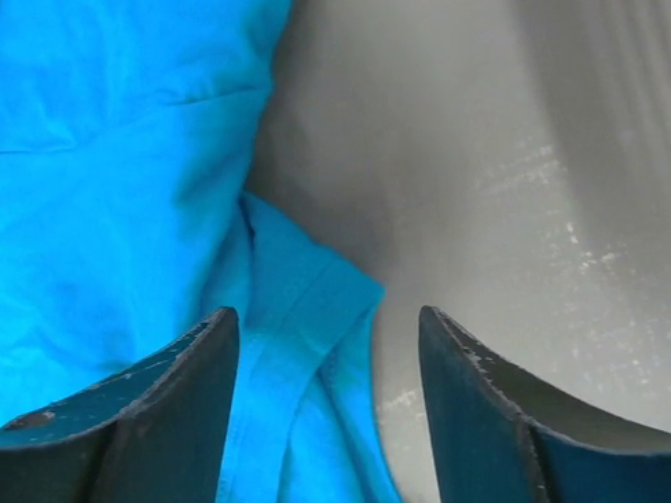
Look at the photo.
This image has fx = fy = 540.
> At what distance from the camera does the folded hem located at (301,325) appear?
16.7cm
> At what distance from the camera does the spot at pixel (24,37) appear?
16.4cm
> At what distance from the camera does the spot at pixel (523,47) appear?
14.4cm
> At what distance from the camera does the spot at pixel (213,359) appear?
11.7cm
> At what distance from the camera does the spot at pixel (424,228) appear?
16.1cm
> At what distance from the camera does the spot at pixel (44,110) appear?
16.9cm
